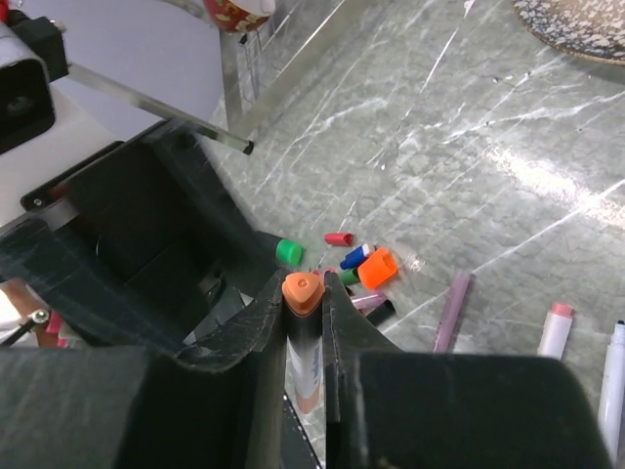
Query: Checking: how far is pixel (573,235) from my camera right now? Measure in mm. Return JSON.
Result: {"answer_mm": 236}
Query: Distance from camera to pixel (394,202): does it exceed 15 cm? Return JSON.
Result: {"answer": true}
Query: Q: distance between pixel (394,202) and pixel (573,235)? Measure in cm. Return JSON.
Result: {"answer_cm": 15}
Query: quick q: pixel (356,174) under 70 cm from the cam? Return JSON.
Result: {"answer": true}
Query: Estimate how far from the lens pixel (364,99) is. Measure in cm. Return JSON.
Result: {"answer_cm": 42}
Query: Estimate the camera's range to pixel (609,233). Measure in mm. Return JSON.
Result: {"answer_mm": 222}
